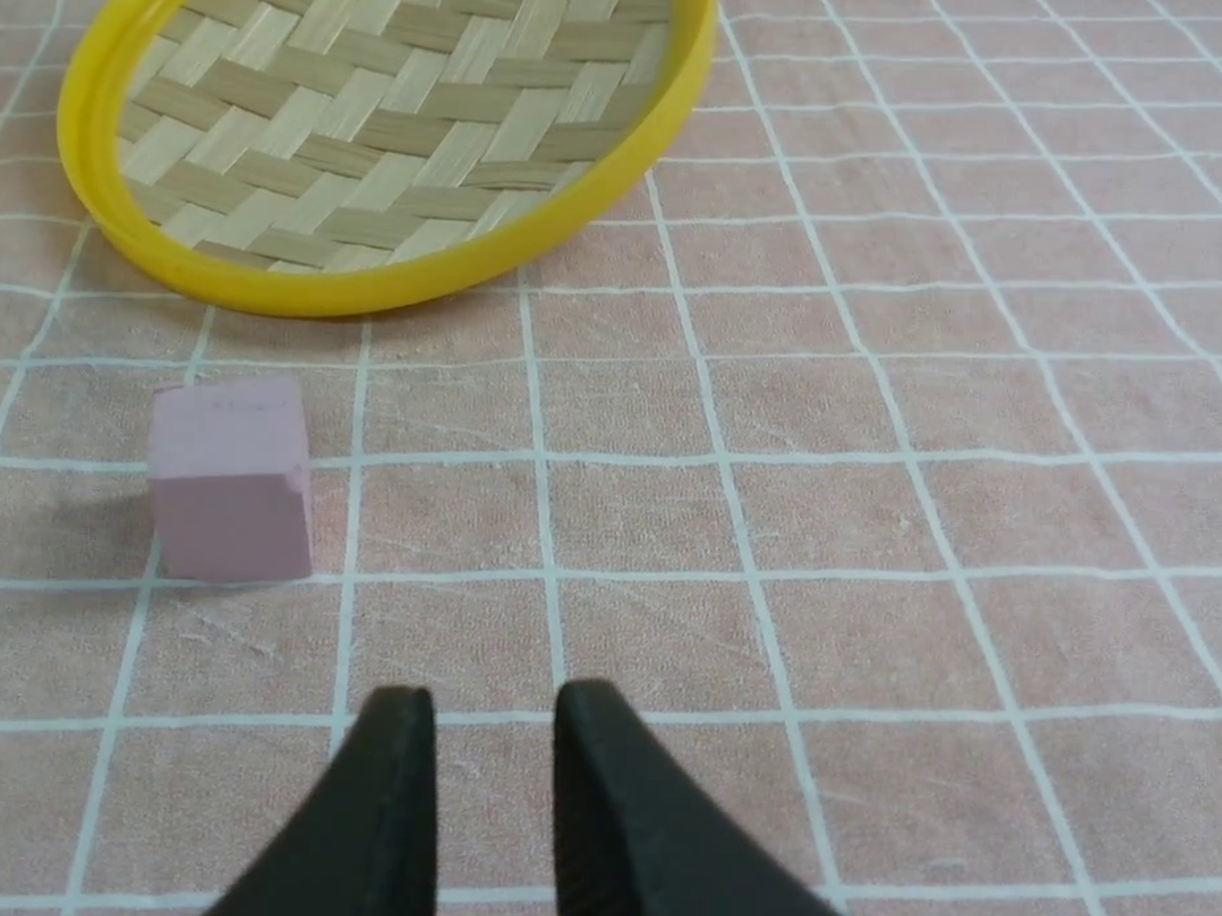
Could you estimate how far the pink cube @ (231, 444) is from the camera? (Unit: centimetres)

Somewhere near 26.7 centimetres.

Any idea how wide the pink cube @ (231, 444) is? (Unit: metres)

Close to 0.035 metres.

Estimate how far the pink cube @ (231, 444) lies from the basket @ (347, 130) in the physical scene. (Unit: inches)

Best guess: 7.4 inches.

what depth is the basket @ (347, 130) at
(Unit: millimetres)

Estimated at 417 millimetres.

